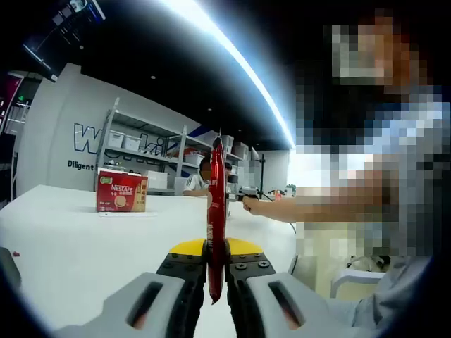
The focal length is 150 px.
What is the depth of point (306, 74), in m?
1.85
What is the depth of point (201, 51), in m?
1.67
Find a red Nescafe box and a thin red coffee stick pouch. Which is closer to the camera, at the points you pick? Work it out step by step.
Red Nescafe box: at (121, 190), depth: about 53.5 cm
Thin red coffee stick pouch: at (216, 186), depth: about 10.7 cm
Compare the depths: 10.7 < 53.5
Answer: thin red coffee stick pouch
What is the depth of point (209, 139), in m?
4.35
